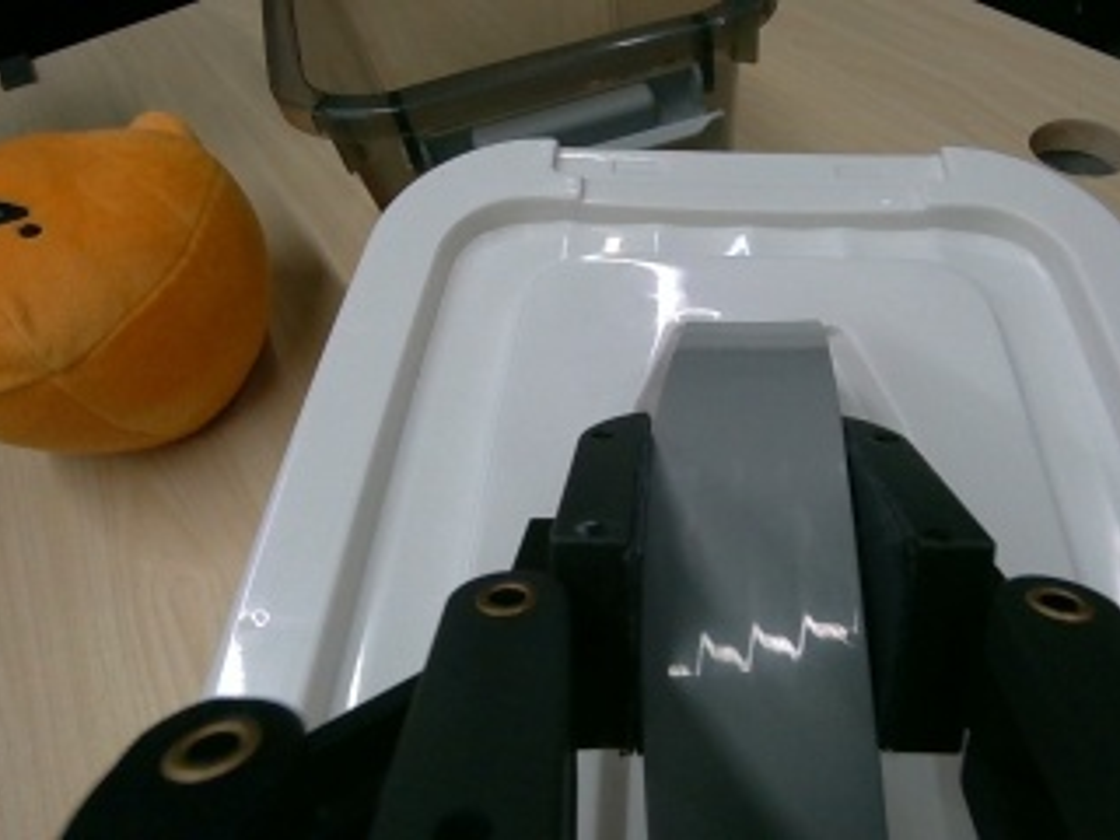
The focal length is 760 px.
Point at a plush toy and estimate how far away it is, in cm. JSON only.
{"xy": [92, 239], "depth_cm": 25.1}
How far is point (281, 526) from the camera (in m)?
0.110
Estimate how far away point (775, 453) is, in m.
0.090
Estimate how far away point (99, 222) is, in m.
0.255
